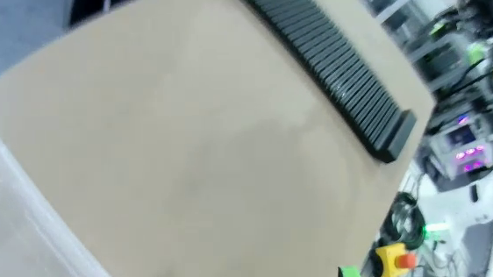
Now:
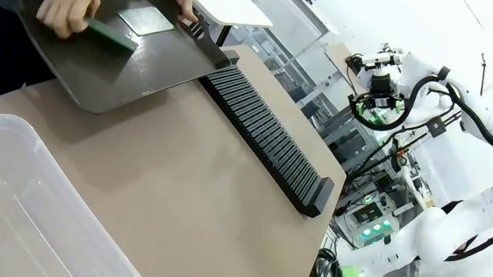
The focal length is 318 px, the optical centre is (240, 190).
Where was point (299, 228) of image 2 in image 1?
[369, 178]
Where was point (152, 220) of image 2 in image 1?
[172, 193]
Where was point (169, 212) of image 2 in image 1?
[195, 179]
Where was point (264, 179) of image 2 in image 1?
[327, 118]
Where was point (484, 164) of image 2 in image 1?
out of view
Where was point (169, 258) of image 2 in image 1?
[192, 236]
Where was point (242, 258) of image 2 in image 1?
[289, 225]
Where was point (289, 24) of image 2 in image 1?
out of view
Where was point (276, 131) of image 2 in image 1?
[345, 56]
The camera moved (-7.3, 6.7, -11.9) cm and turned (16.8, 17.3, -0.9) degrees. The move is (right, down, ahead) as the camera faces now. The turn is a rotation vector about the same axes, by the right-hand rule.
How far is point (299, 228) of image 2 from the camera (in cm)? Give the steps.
Match in image 1: (369, 178)
Lens distortion: too large to triangulate
Depth: about 73.6 cm
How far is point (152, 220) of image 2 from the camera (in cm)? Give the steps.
Match in image 1: (172, 193)
Lens distortion: small
Without the rotation = (172, 193) rotated by (-16.8, -17.3, 0.9) degrees = (53, 295)
Parallax in x = 53 - 152 = -99 px
Pixels from centre = 53 - 240 = -187 px
Depth = (focal length * move right - pixels from centre * move ahead) / parallax = (318 * (-7.3) - (-187) * (-11.9)) / (-99) = (-2321.4 - 2225.3) / (-99) = -4546.7 / (-99) = 45.9 cm
